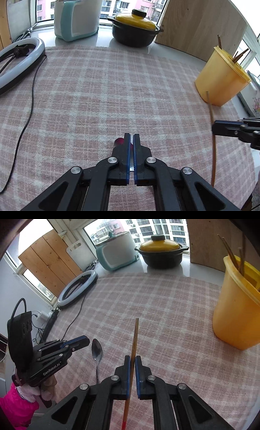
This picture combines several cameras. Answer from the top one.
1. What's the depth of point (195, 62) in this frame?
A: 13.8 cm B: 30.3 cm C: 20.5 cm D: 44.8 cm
D: 44.8 cm
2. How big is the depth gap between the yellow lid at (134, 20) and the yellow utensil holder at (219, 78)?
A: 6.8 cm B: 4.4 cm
A: 6.8 cm
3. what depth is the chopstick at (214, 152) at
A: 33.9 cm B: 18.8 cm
B: 18.8 cm
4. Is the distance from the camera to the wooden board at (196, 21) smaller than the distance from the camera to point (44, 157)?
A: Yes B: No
B: No
